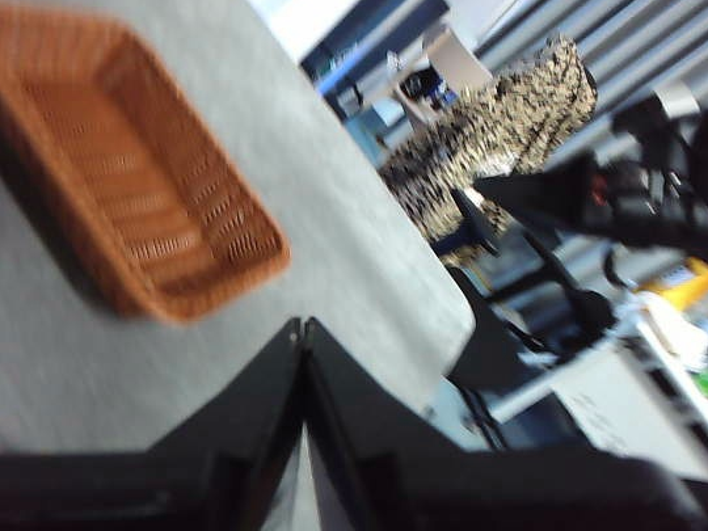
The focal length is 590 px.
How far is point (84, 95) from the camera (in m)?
0.548
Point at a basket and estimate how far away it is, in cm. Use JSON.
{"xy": [116, 157], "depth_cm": 53.1}
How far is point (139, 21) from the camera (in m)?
0.721
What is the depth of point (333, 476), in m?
0.090
